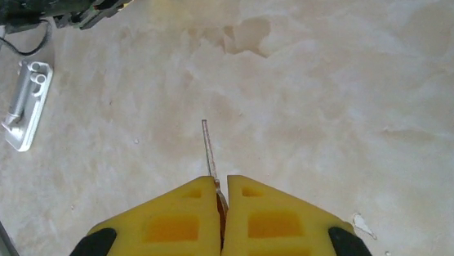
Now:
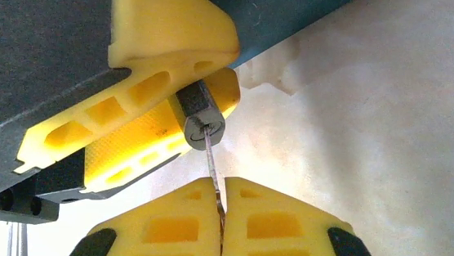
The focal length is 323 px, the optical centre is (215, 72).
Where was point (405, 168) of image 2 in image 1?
[332, 93]
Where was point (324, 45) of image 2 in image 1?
[286, 28]
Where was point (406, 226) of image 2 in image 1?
[333, 119]
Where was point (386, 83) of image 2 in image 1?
[323, 51]
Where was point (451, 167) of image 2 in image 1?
[352, 90]
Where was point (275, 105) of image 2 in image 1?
[255, 64]
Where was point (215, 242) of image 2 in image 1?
on the gripper
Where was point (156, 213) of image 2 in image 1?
on the gripper
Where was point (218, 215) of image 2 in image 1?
on the gripper
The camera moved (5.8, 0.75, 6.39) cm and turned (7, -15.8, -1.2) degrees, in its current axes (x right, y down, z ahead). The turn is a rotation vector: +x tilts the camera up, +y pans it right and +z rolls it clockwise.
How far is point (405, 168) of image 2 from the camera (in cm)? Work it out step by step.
Same point in image 1: (332, 93)
Lens distortion: small
With the camera's turn undone = (332, 93) rotated by (-7, 15.8, 1.2) degrees = (450, 144)
Disparity in x = 450 − 405 = 45 px
Pixels from centre = 450 − 215 = 235 px
Depth = (focal length × move right − pixels from centre × move ahead) ÷ disparity = (323 × 5.8 − 235 × 6.39) ÷ 45 = (1873.4 − 1501.65) ÷ 45 = 371.75 ÷ 45 = 8.3 cm
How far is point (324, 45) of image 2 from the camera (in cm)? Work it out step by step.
Same point in image 1: (286, 28)
Lens distortion: small
With the camera's turn undone = (286, 28) rotated by (-7, 15.8, 1.2) degrees = (388, 68)
Disparity in x = 388 − 324 = 64 px
Pixels from centre = 388 − 215 = 173 px
Depth = (focal length × move right − pixels from centre × move ahead) ÷ disparity = (323 × 5.8 − 173 × 6.39) ÷ 64 = (1873.4 − 1105.47) ÷ 64 = 767.93 ÷ 64 = 12.0 cm
